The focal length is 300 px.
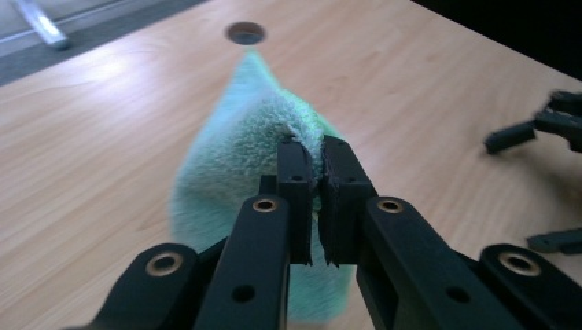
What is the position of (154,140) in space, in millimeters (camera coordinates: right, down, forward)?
(-120, -21, 261)

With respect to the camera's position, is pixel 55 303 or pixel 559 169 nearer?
pixel 55 303

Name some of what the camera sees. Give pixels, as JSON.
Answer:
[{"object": "cloth", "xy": [234, 158]}]

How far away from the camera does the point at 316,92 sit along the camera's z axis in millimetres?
314

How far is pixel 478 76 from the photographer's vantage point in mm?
357

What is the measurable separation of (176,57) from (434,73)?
29.7 centimetres

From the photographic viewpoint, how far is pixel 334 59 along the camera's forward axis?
34.8 centimetres

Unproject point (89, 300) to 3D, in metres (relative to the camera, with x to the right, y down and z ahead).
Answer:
(-0.128, 0.086, 0.188)

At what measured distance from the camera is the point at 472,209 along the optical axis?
0.253m

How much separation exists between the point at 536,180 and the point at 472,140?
6.5cm

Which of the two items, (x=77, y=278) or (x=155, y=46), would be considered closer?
(x=77, y=278)

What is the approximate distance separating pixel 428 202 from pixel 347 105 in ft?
0.406

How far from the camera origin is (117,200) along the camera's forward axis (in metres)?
0.227

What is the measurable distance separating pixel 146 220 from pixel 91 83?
167 mm

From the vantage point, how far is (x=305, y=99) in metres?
0.306

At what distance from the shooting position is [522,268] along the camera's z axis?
59 millimetres

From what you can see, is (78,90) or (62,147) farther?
(78,90)

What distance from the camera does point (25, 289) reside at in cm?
18.8
